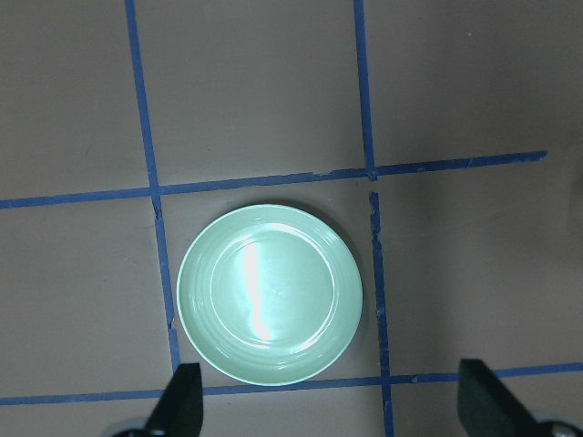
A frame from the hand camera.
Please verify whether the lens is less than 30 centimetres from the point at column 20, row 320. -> No
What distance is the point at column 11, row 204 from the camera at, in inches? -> 19.0
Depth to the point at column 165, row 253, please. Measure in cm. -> 48.1
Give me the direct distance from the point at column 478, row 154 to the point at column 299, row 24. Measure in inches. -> 9.3
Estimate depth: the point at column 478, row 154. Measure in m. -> 0.451
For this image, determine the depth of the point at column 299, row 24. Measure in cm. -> 44.4
